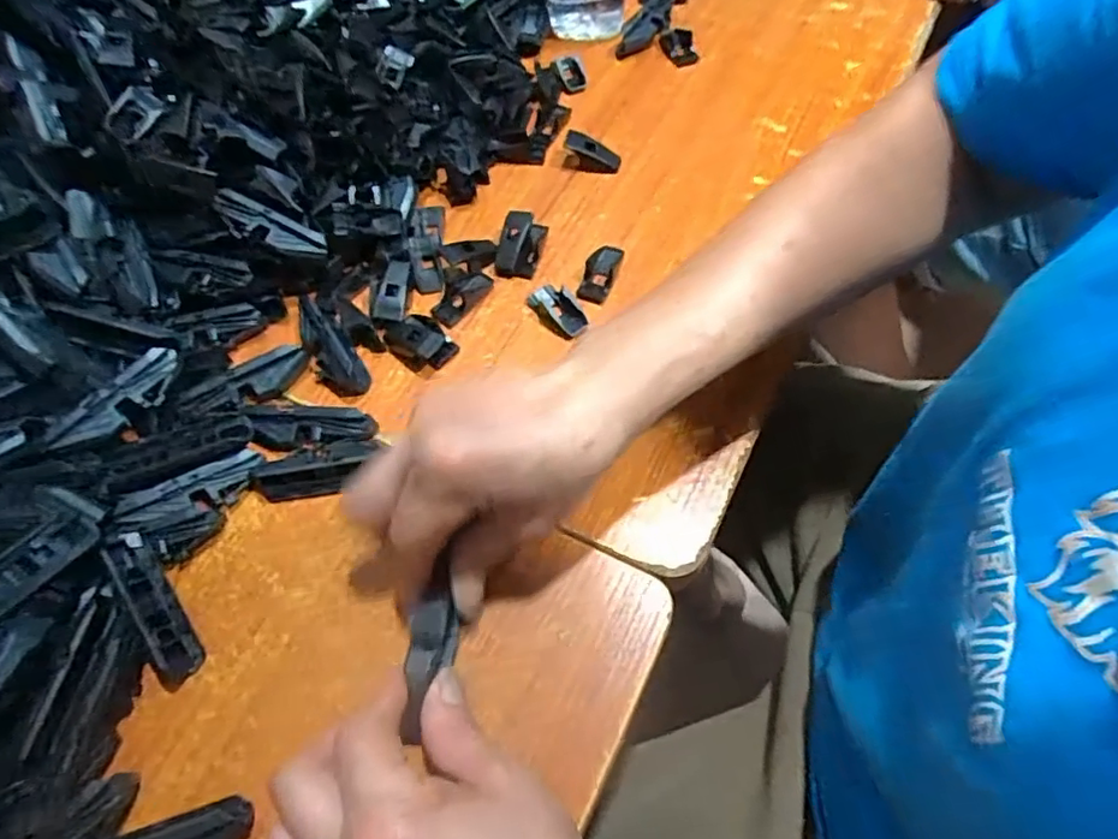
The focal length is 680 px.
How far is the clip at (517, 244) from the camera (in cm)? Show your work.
Endpoints: (528, 212), (509, 278)
Actual span ~ 4.3 cm
Span in pixels = sqrt((528 - 509)**2 + (278 - 212)**2) = 69 px
Depth = focal length * actual span / span in pixels = 680 * 4.3 / 69 = 42.4 cm
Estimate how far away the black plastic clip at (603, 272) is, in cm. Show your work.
Endpoints: (609, 245), (588, 302)
Actual span ~ 3.8 cm
Span in pixels = sqrt((609 - 588)**2 + (302 - 245)**2) = 61 px
Depth = focal length * actual span / span in pixels = 680 * 3.8 / 61 = 42.4 cm
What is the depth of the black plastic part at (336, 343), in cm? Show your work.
Endpoints: (301, 296), (358, 396)
Actual span ~ 6.6 cm
Span in pixels = sqrt((358 - 301)**2 + (396 - 296)**2) = 115 px
Depth = focal length * actual span / span in pixels = 680 * 6.6 / 115 = 39.0 cm
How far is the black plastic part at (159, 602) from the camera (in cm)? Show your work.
Endpoints: (117, 536), (188, 679)
Actual span ~ 7.6 cm
Span in pixels = sqrt((188 - 117)**2 + (679 - 536)**2) = 160 px
Depth = focal length * actual span / span in pixels = 680 * 7.6 / 160 = 32.3 cm
